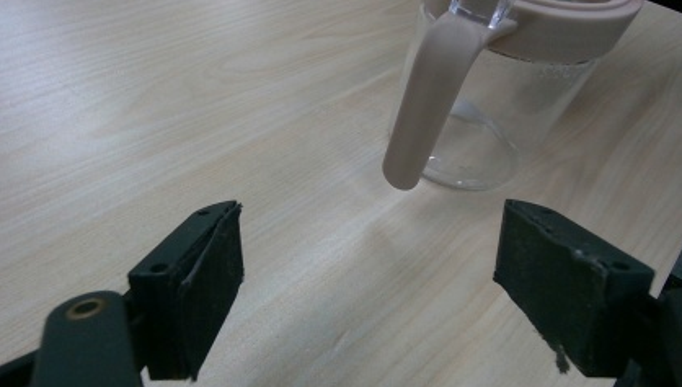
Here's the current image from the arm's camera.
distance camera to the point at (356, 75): 9.6 in
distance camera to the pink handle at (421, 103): 4.8 in
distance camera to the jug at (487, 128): 6.2 in
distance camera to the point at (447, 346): 5.4 in
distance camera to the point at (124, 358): 2.0 in
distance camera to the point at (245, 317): 5.4 in
